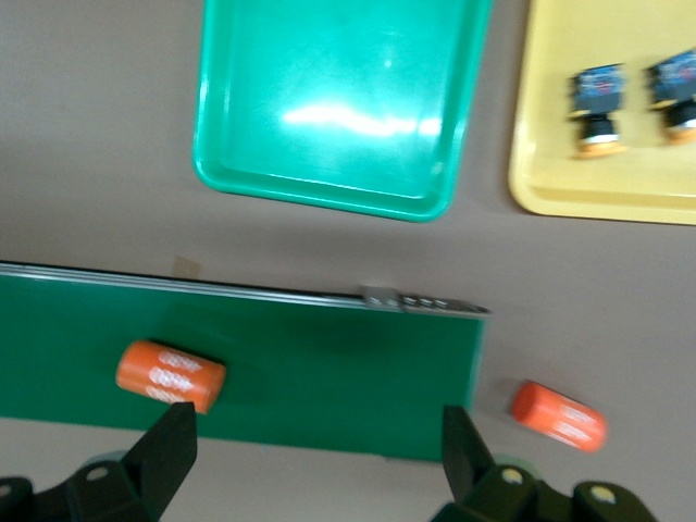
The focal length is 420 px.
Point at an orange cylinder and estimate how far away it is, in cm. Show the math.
Pixel: (153, 370)
Edge pixels: (121, 360), (218, 391)
Apparent span = sqrt((218 - 121)**2 + (391 - 360)**2) = 102 px
Real span ~ 9.1 cm
Depth = focal length * real span / apparent span = 420 * 9.1 / 102 = 37.5 cm
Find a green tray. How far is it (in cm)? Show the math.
Pixel: (334, 102)
Edge pixels: (199, 88), (467, 111)
Apparent span = sqrt((467 - 199)**2 + (111 - 88)**2) = 269 px
Real span ~ 24.9 cm
Depth = focal length * real span / apparent span = 420 * 24.9 / 269 = 38.9 cm
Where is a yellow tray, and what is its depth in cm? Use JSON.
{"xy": [646, 184], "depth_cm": 41.5}
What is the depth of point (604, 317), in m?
0.445
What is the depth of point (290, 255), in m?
0.442
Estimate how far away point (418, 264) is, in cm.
44.0
